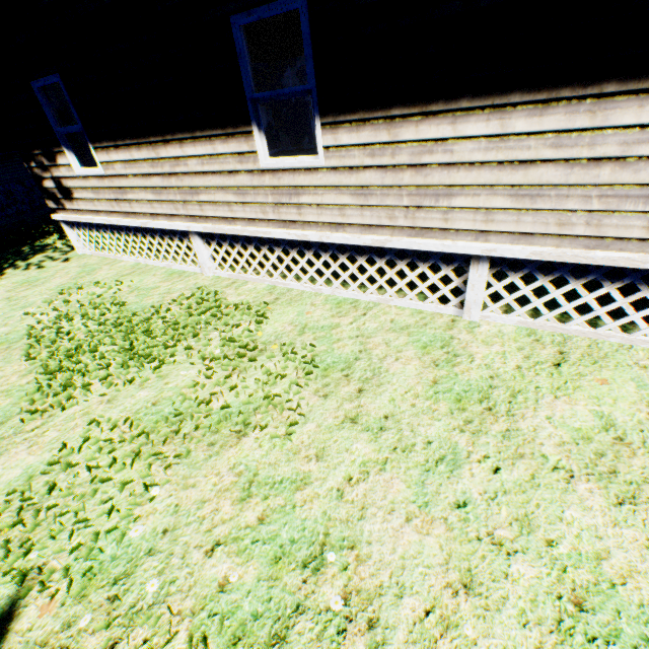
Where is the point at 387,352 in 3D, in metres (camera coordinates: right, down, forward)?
(0.79, 0.35, 4.03)

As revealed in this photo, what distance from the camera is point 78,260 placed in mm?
8469

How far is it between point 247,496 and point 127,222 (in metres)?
6.44

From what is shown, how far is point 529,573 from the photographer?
2088 mm

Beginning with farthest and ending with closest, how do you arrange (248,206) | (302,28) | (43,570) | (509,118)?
(248,206) > (302,28) > (509,118) > (43,570)

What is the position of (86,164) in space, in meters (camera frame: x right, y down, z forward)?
(-6.30, -4.23, 8.60)

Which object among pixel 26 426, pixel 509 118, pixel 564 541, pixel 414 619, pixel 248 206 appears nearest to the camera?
pixel 414 619

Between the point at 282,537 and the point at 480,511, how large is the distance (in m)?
1.49

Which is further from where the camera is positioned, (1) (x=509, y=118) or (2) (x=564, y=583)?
(1) (x=509, y=118)

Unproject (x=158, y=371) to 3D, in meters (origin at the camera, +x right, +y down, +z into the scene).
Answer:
(-2.15, 0.61, 4.20)

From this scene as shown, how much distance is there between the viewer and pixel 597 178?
9.78 ft

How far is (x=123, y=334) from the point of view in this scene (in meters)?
5.03

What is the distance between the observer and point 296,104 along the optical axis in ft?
45.2

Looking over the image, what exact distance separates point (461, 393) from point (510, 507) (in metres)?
1.14

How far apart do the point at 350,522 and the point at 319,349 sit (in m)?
2.15

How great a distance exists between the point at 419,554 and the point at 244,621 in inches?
47.6

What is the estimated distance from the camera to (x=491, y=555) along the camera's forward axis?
2191 mm

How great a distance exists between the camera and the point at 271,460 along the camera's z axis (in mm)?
2975

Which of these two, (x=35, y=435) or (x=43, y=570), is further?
(x=35, y=435)

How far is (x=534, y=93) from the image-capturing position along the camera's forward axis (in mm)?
2875

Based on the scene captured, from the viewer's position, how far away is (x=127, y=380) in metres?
4.11

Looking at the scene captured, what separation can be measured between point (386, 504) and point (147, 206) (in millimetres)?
6628

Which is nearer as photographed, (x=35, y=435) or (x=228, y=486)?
(x=228, y=486)
